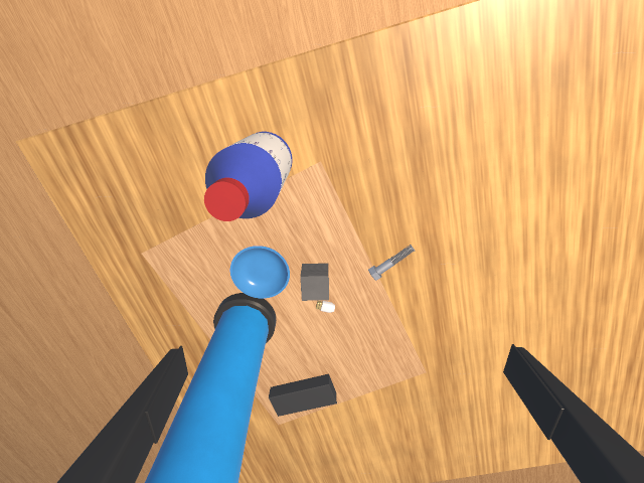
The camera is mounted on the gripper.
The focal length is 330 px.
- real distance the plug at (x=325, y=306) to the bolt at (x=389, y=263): 11.3 cm.
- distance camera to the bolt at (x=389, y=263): 44.6 cm.
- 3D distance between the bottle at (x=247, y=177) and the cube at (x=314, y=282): 20.8 cm.
